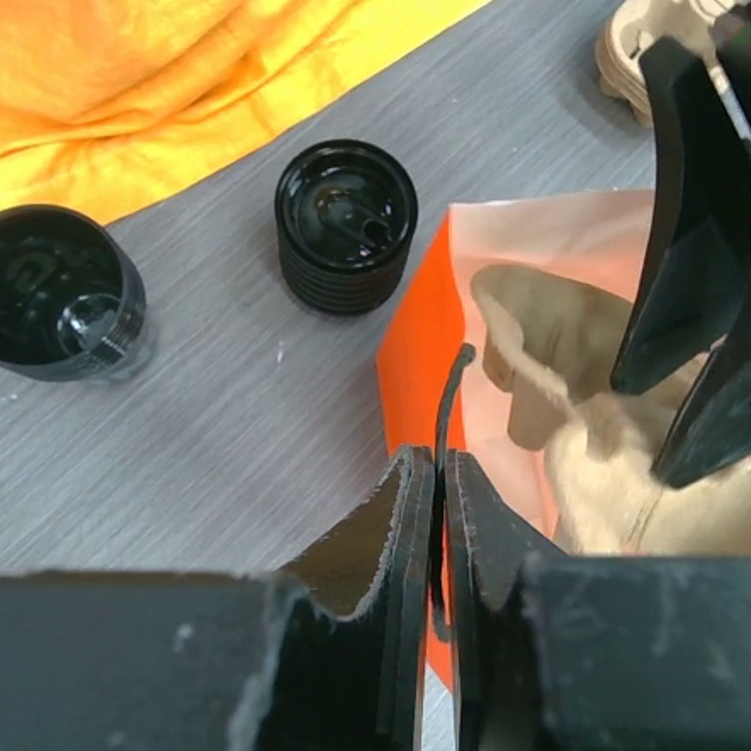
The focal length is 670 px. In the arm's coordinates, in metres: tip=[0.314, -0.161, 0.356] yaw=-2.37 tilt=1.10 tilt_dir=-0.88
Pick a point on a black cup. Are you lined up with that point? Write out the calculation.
Black cup: pixel (43, 293)
Spot straight below the gripper: (359, 502)
Error right in the image ≈ -0.199 m
Error up in the image ≈ 0.122 m
Image right, in the arm's axes = (cos(yaw), sin(yaw)) = (cos(-2.37), sin(-2.37)) = (-0.717, -0.697)
Image up, in the arm's axes = (-sin(yaw), cos(yaw)) = (0.697, -0.717)
Move = error right · image right + error up · image up = -0.199 · (-0.717, -0.697) + 0.122 · (0.697, -0.717) = (0.228, 0.051) m
Target = tip + move = (0.314, -0.161) + (0.228, 0.051) = (0.542, -0.110) m
Length of the move = √(0.228² + 0.051²) = 0.234 m
Lined up (within 0.02 m)? 0.234 ≥ 0.02, so no
